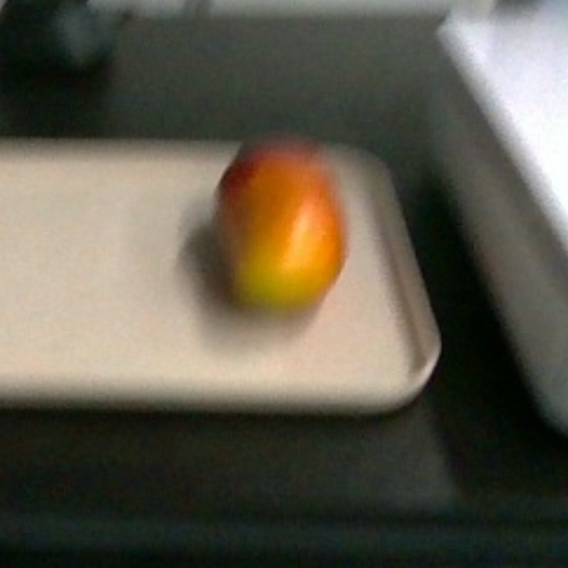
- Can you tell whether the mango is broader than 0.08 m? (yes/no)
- no
